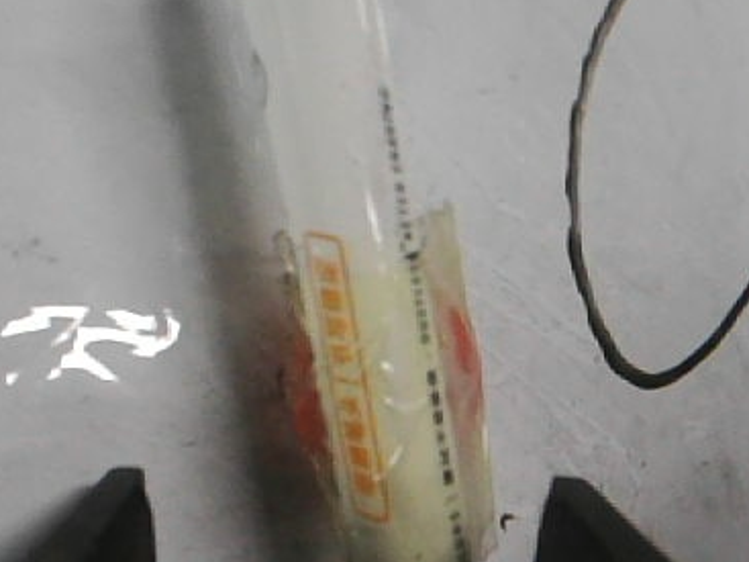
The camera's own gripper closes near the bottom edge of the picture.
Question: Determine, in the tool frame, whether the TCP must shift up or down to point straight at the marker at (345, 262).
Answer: up

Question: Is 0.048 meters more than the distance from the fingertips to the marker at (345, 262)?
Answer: yes

